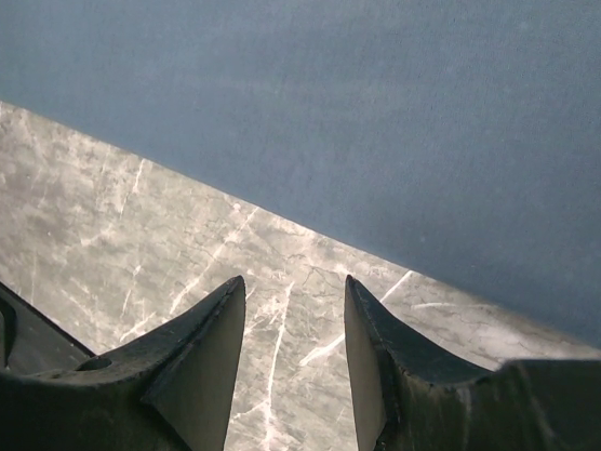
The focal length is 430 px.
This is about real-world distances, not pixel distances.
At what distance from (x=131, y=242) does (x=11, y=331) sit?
7.80 inches

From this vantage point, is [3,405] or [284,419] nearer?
[3,405]

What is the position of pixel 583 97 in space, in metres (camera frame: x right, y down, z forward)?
(0.098, -0.044, 0.145)

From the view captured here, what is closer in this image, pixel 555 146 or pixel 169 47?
pixel 555 146

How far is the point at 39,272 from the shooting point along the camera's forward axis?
1.126 feet

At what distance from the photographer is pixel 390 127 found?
180 millimetres

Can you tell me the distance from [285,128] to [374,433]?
0.153 metres

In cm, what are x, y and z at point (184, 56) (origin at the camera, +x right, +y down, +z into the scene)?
(-6.0, -8.7, 22.2)

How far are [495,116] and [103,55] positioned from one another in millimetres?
216

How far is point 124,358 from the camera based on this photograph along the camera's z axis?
79 mm

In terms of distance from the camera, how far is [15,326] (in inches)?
14.95

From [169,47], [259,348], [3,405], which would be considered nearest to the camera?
[3,405]

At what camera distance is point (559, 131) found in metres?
0.151

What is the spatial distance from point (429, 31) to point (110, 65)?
18.1 centimetres

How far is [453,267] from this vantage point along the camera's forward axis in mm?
181

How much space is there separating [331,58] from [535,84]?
0.082 meters

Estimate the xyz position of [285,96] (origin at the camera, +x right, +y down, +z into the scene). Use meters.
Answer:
(-0.007, -0.060, 0.200)

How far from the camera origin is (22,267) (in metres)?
0.354

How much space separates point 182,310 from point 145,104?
0.418 ft

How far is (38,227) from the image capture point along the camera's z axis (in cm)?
32.7

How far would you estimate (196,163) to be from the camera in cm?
23.5

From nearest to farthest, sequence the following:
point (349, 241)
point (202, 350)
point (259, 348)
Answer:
point (202, 350)
point (349, 241)
point (259, 348)

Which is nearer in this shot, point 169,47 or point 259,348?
point 169,47
